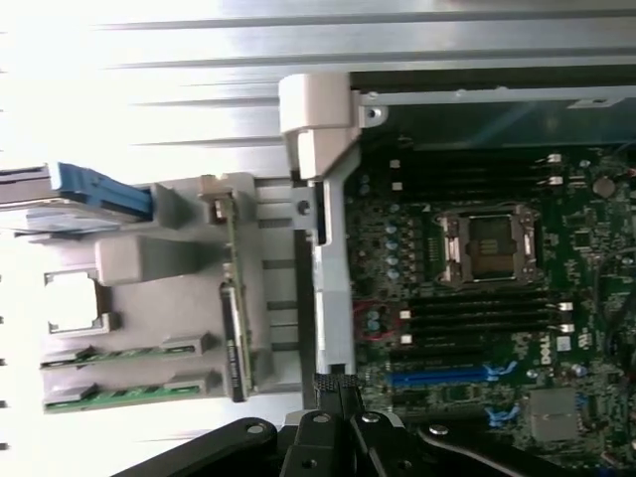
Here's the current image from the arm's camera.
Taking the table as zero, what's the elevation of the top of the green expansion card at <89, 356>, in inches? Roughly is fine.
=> Approximately 1 inch.
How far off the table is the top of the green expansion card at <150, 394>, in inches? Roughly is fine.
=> Approximately 1 inch.
